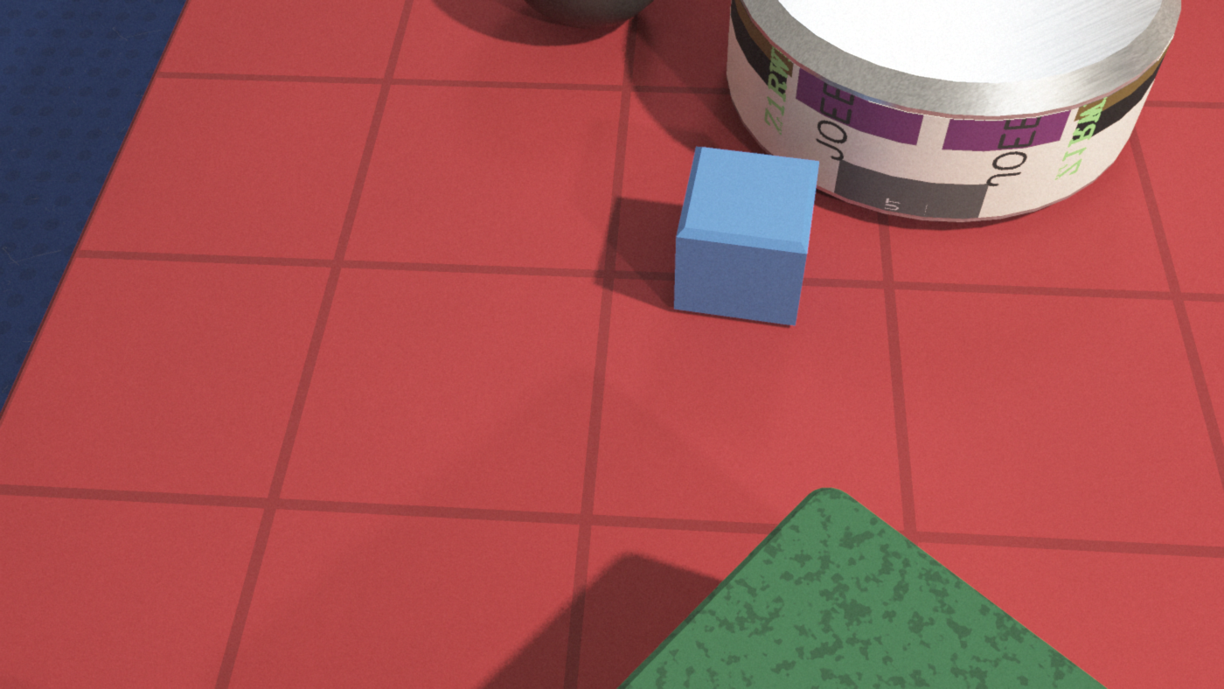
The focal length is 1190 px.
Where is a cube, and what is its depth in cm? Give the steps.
Pixel: (744, 235)
Endpoints: (731, 316), (754, 153)
Apparent span = √((754 - 731)² + (316 - 153)²) = 165 px
Physical span ≈ 3.0 cm
Depth = focal length · physical span / apparent span = 1190 · 3.0 / 165 = 21.6 cm
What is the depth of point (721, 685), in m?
0.14
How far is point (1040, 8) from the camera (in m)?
0.22
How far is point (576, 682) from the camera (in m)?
0.18
